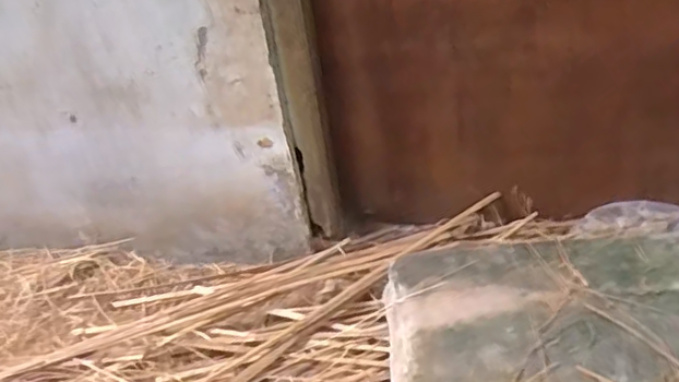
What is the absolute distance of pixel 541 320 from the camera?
978 mm

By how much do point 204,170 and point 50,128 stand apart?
0.299 m

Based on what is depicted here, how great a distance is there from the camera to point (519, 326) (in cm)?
96.4

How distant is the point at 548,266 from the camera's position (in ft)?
3.562

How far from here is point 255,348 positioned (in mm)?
1104

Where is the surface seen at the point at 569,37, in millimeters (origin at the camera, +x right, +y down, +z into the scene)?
(395, -264, 1095)

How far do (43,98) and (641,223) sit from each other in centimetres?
114.7

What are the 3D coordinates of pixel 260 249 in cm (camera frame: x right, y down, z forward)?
(-16.0, 11.9, 131.2)

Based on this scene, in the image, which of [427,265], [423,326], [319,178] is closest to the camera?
[423,326]

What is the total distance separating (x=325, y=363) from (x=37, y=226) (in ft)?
2.419

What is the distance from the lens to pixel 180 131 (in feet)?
3.840

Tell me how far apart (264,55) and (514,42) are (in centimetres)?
43.6

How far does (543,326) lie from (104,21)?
86.7cm

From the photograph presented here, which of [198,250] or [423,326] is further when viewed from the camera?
[198,250]

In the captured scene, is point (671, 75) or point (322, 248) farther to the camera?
point (322, 248)

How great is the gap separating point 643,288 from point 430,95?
1.671 feet

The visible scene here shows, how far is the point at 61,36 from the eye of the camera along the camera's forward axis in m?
1.148

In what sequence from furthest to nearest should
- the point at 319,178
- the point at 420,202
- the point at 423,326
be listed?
the point at 420,202, the point at 319,178, the point at 423,326

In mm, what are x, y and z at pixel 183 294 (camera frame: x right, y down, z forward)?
(-301, 201, 1259)

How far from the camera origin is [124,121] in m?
1.189

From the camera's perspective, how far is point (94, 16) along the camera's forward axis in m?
1.107

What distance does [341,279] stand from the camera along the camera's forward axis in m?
1.190
